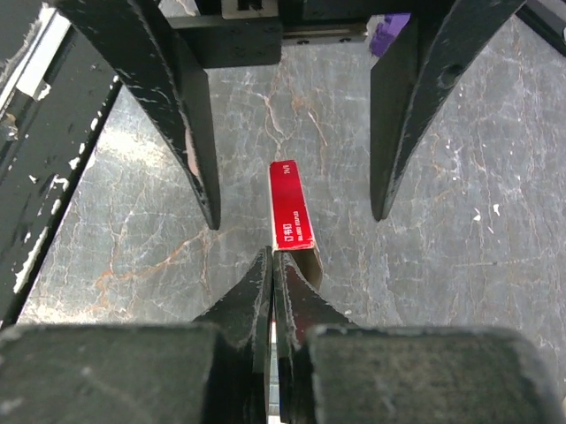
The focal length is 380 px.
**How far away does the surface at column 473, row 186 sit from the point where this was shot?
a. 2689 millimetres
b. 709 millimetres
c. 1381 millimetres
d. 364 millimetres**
d

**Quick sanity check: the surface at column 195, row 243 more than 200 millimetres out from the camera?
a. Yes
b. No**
a

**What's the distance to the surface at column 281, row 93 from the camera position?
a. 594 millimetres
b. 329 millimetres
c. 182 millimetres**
b

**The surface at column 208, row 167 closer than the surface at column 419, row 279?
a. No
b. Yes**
b

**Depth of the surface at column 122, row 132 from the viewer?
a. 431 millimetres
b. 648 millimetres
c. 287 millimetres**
c

